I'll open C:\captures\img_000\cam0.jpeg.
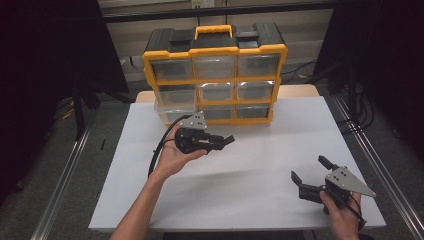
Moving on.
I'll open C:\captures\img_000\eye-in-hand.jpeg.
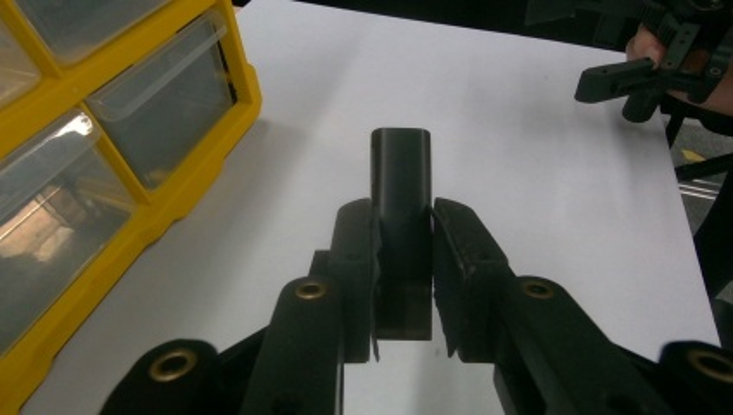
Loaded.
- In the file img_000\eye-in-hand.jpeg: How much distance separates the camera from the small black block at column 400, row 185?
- 0.097 m
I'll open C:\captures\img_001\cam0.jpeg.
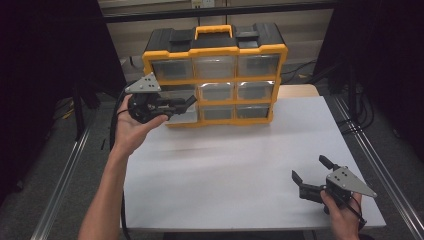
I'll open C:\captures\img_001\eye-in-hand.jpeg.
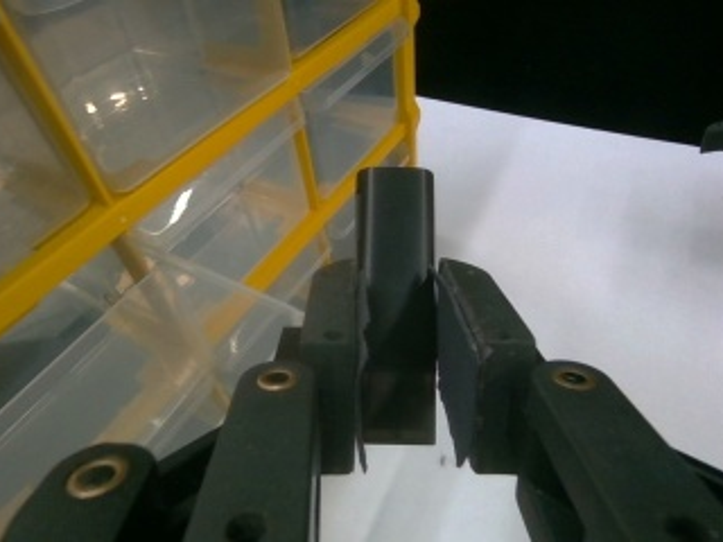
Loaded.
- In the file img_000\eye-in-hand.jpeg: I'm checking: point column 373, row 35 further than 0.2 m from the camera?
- Yes
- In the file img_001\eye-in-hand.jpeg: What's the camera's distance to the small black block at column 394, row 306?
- 0.092 m
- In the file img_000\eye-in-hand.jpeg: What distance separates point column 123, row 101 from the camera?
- 0.202 m
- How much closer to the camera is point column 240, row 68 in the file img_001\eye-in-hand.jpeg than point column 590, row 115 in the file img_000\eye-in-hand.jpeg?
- 0.142 m
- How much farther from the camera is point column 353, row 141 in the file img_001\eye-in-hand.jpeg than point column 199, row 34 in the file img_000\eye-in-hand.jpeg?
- 0.092 m
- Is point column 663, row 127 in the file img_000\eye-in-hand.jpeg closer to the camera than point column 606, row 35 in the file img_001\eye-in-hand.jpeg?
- Yes
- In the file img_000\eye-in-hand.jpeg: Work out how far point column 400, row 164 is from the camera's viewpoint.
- 0.098 m
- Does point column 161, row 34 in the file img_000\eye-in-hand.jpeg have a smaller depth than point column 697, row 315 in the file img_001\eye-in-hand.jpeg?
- Yes
